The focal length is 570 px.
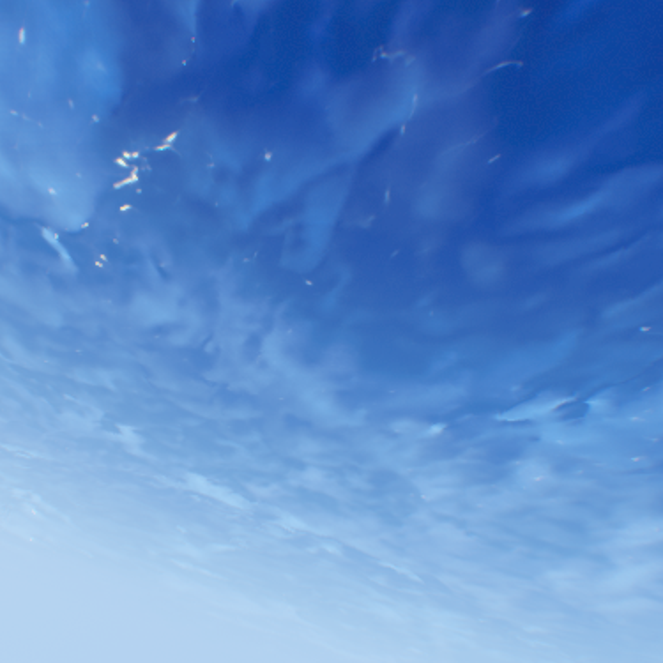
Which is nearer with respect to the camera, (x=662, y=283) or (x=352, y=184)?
(x=352, y=184)

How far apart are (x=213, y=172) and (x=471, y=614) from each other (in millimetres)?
29389

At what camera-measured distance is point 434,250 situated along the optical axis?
958cm

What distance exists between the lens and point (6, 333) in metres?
14.9

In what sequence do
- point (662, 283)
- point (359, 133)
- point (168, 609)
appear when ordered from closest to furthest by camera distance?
1. point (359, 133)
2. point (662, 283)
3. point (168, 609)

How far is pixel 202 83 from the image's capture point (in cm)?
778

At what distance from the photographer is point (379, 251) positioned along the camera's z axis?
982 cm

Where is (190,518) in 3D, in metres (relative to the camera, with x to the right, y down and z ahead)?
(-7.31, 9.62, 27.57)

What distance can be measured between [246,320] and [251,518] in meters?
15.6

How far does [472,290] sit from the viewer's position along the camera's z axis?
33.5ft

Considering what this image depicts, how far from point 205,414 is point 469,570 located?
1403 cm

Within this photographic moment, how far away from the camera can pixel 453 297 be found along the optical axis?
10435 mm

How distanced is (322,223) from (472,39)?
3478mm

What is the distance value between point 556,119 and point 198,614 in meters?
71.1

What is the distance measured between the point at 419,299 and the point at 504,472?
7371mm

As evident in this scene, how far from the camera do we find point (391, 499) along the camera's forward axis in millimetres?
19153

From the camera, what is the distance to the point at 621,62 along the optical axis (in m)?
6.89

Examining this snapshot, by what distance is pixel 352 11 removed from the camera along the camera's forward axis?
6792mm

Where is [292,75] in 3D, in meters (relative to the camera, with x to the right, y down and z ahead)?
(-0.56, -3.26, 7.50)

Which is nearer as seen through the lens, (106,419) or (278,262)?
(278,262)

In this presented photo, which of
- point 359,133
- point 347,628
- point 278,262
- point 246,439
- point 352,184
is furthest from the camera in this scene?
point 347,628

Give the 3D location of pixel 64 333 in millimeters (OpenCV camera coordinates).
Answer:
(-7157, 58, 14234)
